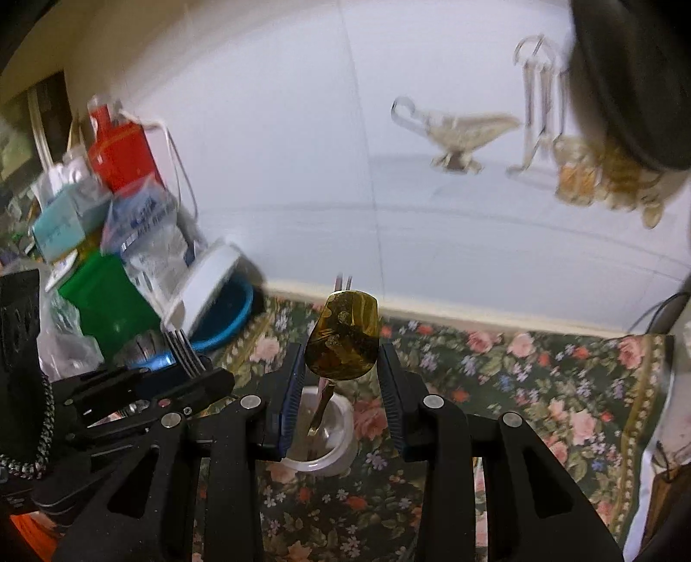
Work out how far the worktop at <539, 388> is from the camera's viewpoint.
a: 7.1cm b: 28.0cm c: 14.1cm
Answer:
b
Kindly provide the distance between the gold spoon at <343, 337> and the worktop at <539, 388>.
a: 35.5cm b: 50.2cm c: 17.7cm d: 25.1cm
Answer:
a
Does the white cup at <322, 436> sit beyond the 40cm mark from the camera?
a: Yes b: No
Answer:
b
hey which is further back, the gold spoon at <343, 337> or pixel <549, 202>
a: the gold spoon at <343, 337> b: pixel <549, 202>
Answer:
b
Less than 21cm between the lens and pixel <420, 346>?
a: No b: Yes
Answer:
a
At what distance from the camera does pixel <416, 442> appear?
a: 6.5cm b: 4.0cm c: 10.6cm d: 2.4cm
Answer:
a
Tell me the distance from the camera to pixel <362, 228>.
a: 34.5cm b: 8.1cm c: 21.3cm d: 13.1cm
Answer:
a
